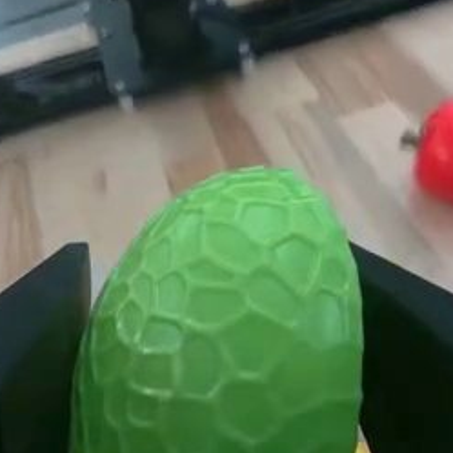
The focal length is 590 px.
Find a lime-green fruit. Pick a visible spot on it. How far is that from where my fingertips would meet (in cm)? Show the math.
Where the fingertips would meet: pixel (206, 263), depth ≈ 10.9 cm
Lime-green fruit: pixel (217, 375), depth ≈ 7.1 cm
Ahead = object depth − fingertip depth = 7.1 − 10.9 = -3.8 cm
Right of the fingertips ≈ -0.2 cm
Down from the fingertips ≈ 0.7 cm
Total distance = √(ahead² + right² + down²) = √((-3.8)² + (-0.2)² + 0.7²) = 3.9 cm
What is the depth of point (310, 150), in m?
0.410
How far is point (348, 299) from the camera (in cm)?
7.6
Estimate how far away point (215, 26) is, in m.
0.506
